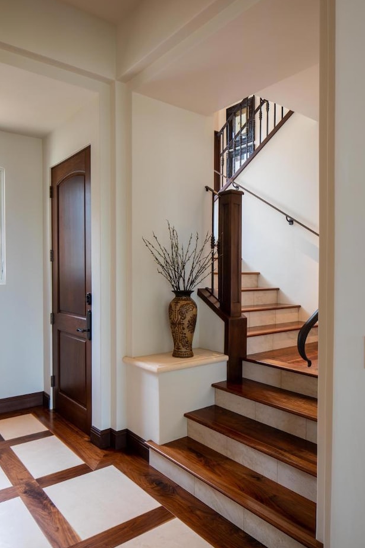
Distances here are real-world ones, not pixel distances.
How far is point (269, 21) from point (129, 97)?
122 centimetres

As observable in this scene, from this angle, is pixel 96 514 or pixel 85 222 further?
pixel 85 222

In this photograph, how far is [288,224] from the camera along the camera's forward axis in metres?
4.33

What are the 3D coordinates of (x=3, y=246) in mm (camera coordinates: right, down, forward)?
(-1740, -267, 3758)

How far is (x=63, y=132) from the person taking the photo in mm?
3502

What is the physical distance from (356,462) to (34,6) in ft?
10.2

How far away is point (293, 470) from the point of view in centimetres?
207

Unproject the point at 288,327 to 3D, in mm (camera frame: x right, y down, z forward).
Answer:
(973, 493, 3580)

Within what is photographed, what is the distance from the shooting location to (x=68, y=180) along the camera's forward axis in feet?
11.4

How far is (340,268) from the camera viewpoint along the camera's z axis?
57.3 inches

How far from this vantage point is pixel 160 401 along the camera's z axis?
265cm

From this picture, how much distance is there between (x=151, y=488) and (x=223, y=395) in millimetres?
810

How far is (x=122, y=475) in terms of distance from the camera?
2552 mm

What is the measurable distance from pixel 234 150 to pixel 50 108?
9.36 feet

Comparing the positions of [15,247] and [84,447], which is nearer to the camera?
[84,447]

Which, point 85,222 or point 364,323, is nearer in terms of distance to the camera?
point 364,323

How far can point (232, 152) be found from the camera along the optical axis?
551 cm

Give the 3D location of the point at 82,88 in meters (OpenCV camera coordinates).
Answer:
(-0.74, -1.36, 2.85)

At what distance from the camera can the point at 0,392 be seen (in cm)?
372

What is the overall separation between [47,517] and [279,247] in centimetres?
336

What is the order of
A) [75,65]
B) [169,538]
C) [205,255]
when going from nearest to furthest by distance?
[169,538] → [75,65] → [205,255]

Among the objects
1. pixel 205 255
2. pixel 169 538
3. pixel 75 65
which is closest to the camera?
pixel 169 538

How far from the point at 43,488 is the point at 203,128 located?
293 cm
